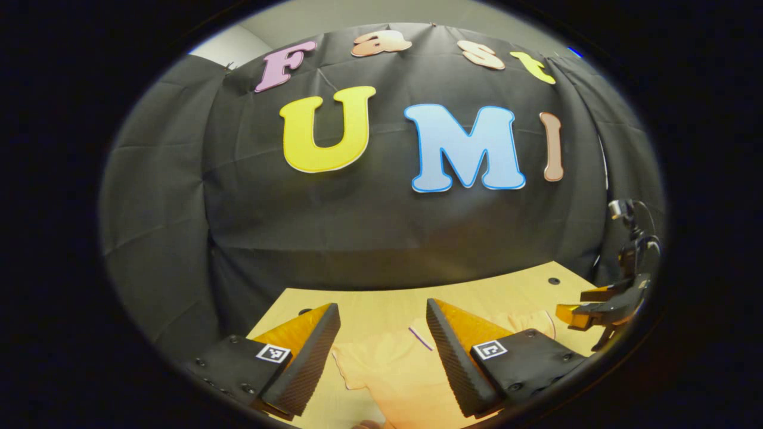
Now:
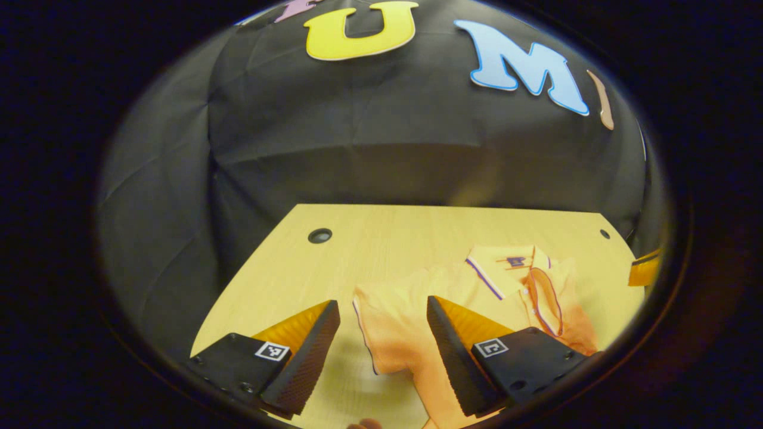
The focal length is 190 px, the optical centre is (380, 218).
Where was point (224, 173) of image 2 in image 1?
[221, 251]
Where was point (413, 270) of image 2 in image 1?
[371, 338]
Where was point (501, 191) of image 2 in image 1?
[444, 271]
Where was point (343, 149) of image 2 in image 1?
[318, 250]
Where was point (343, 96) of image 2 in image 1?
[315, 209]
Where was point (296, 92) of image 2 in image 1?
[280, 200]
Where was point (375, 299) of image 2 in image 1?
[347, 356]
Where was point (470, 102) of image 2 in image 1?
[413, 208]
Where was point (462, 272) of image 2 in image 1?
[405, 338]
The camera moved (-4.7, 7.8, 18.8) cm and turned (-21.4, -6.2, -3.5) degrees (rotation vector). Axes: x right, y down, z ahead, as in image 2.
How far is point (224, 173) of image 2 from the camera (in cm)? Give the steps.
In image 1: (221, 251)
Lens distortion: too large to triangulate
Depth ≈ 53.1 cm
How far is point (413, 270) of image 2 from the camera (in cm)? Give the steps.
In image 1: (371, 338)
Lens distortion: too large to triangulate
Depth ≈ 31.3 cm
